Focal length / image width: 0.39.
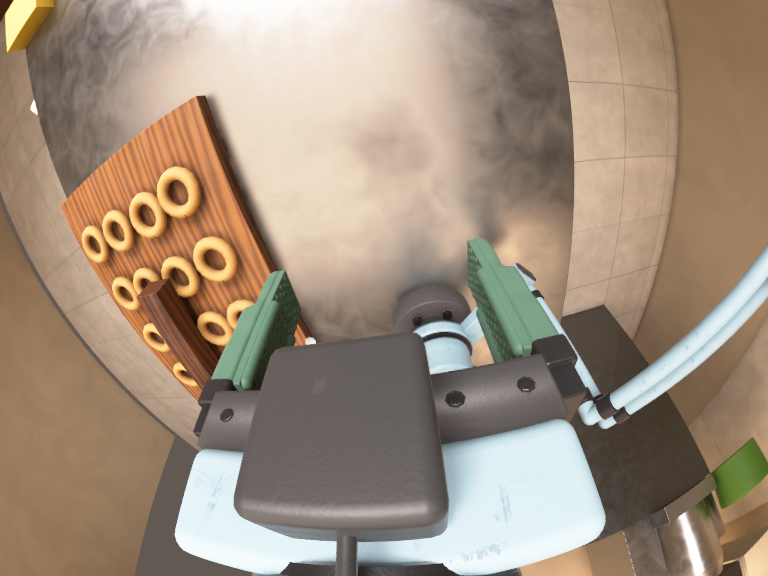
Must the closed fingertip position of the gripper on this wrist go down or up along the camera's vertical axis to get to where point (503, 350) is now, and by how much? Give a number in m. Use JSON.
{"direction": "down", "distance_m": 0.030}

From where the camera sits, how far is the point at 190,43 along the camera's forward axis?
0.28 metres

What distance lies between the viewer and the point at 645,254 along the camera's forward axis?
1478 millimetres

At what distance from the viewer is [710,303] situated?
3.403 feet

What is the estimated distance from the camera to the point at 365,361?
0.05 metres

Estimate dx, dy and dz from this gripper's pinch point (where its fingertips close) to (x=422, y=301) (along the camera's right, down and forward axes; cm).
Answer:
(6.9, 2.9, 35.5)

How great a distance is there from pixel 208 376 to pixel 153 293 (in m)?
0.22

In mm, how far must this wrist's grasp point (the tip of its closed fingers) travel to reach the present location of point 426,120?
325

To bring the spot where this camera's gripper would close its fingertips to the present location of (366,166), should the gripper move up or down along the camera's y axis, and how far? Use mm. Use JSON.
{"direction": "up", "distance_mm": 172}

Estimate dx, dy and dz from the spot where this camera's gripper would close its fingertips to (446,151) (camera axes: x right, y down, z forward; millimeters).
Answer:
(95, -195, 247)

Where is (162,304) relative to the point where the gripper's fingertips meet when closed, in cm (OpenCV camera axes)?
(-38.5, 3.5, 26.9)

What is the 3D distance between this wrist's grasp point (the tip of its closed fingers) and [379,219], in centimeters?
32.5

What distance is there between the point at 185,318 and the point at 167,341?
6.6 cm

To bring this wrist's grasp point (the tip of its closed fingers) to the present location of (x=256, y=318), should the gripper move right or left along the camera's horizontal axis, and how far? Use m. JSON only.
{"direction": "left", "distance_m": 0.052}

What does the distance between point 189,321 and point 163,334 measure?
0.202 ft

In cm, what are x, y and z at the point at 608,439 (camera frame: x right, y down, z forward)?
(108.1, 73.0, 103.4)

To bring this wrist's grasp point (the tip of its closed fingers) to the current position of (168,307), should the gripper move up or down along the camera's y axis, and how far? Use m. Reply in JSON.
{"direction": "down", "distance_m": 0.041}

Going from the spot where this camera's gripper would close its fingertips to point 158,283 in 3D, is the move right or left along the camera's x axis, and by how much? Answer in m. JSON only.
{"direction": "left", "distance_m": 0.409}

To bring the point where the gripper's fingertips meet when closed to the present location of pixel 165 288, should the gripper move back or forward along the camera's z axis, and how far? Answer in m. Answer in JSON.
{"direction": "forward", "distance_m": 0.281}

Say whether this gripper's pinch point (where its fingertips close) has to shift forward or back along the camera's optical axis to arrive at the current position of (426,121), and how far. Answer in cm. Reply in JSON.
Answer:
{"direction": "forward", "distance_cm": 22.1}
